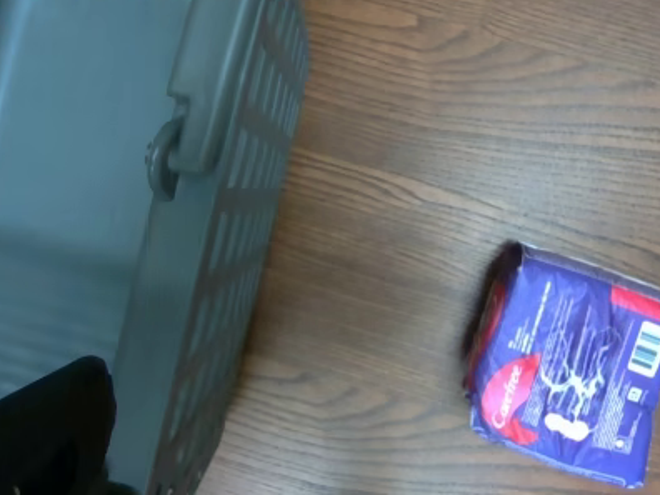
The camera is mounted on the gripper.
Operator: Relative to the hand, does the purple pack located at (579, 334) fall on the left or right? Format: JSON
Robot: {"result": "right"}
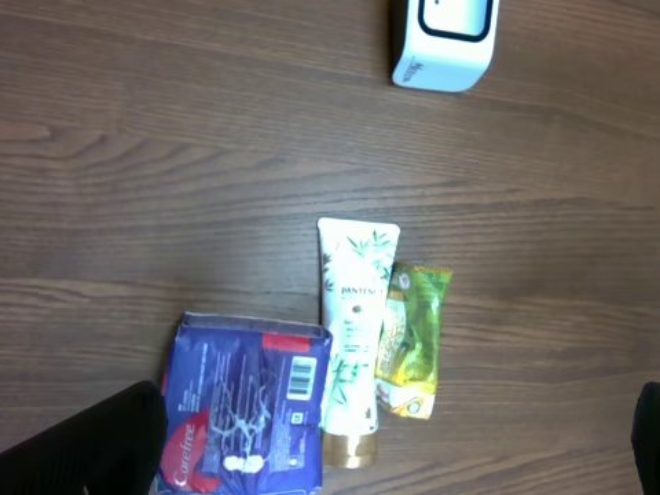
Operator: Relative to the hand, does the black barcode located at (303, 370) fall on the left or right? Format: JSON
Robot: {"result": "left"}
